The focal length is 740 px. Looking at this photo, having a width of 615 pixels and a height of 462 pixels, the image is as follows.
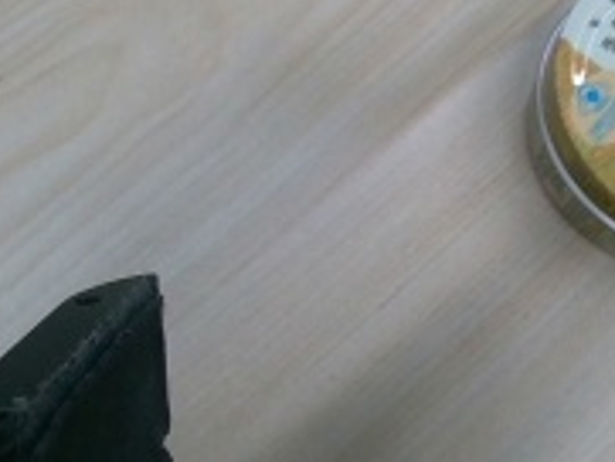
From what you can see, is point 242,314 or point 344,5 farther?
point 344,5

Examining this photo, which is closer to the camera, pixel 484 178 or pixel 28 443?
pixel 28 443

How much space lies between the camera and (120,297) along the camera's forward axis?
0.09 meters

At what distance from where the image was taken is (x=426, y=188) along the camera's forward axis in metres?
0.17

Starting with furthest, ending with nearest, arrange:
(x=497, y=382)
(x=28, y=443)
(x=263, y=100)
(x=263, y=100), (x=497, y=382), (x=28, y=443)

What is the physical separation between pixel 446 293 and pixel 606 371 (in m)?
0.04

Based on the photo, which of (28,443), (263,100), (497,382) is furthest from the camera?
(263,100)

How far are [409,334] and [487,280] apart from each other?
2.2cm

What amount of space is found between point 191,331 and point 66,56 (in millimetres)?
74

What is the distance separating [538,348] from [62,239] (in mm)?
109

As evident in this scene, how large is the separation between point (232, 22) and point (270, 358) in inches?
3.26

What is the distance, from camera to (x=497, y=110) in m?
0.18

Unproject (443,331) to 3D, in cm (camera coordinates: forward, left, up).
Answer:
(16.1, -3.0, -2.2)

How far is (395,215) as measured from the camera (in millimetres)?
169

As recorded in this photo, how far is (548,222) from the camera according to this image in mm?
168

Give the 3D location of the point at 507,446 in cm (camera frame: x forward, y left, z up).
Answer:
(15.3, -4.3, -4.6)

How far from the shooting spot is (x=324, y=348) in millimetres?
160

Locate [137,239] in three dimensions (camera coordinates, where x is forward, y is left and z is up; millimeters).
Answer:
(168, 37, -2)

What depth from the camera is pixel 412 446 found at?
15.3 centimetres

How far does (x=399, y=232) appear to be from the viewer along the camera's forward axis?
16.8cm

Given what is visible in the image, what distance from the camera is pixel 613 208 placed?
148 mm

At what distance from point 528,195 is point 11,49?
12.7 centimetres
